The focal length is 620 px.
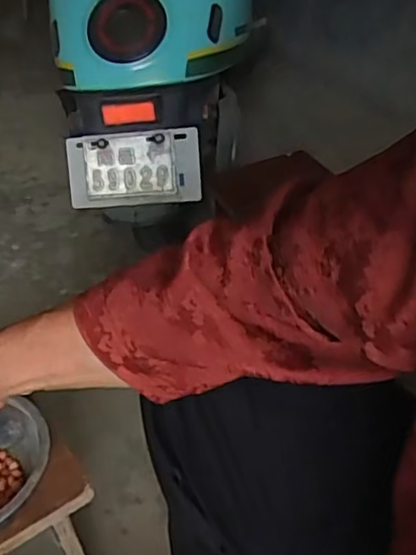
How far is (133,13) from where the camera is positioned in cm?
95.1

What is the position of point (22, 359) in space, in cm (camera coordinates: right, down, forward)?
(-12.7, 5.6, 42.0)

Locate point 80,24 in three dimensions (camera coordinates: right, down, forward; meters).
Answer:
(-0.208, -0.415, 0.979)

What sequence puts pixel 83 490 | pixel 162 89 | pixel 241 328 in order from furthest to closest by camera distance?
pixel 162 89, pixel 83 490, pixel 241 328

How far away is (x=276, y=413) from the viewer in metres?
0.42

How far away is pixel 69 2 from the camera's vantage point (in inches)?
38.61

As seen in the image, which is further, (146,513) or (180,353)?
(146,513)

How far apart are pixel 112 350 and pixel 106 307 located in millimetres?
29

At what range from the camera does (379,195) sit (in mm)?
311

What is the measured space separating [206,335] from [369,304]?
103mm

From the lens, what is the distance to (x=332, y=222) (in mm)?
337

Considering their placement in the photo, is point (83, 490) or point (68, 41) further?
point (68, 41)

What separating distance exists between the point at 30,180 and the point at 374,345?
140.6 cm

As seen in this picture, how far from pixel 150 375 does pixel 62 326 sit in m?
0.07

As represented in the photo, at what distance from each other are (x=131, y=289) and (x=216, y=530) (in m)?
0.18

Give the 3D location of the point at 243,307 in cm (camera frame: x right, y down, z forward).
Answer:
(2.2, 1.8, 39.3)

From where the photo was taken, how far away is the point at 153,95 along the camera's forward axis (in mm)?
970

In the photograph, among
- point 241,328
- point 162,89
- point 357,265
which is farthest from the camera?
point 162,89

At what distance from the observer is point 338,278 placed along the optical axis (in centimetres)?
33.9

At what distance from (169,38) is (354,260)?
713 mm

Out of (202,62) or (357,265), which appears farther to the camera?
(202,62)

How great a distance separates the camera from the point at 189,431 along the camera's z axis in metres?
0.43

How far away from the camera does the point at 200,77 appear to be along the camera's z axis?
991 millimetres
